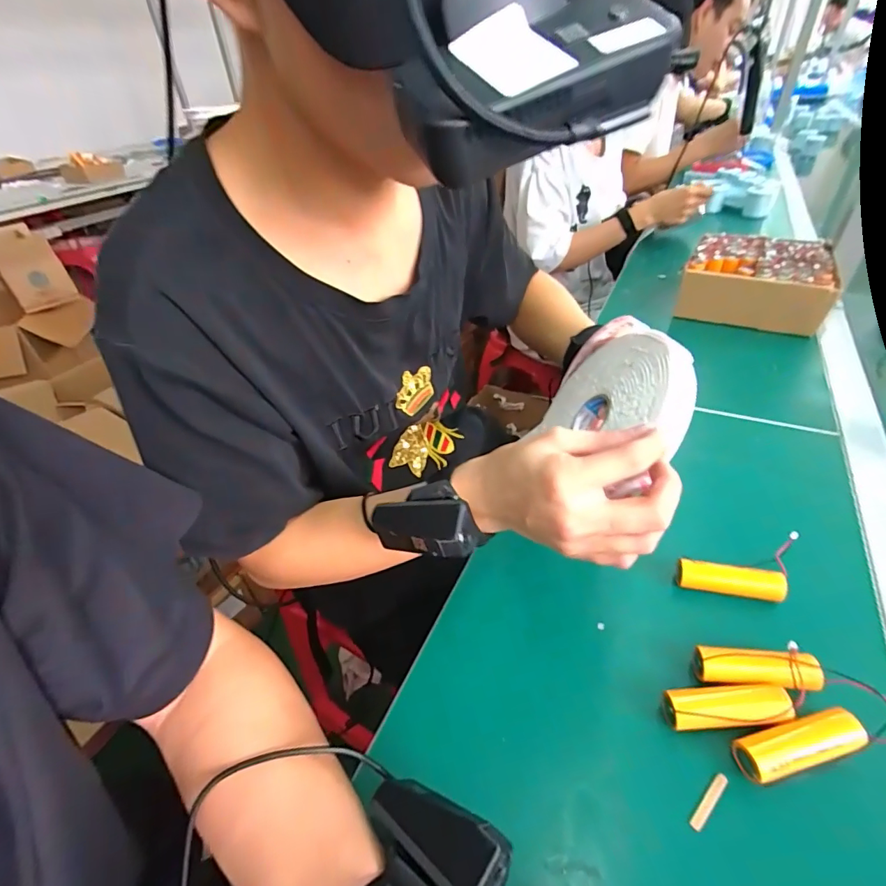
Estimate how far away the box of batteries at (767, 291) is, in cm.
70.4
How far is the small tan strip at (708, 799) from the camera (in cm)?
26.0
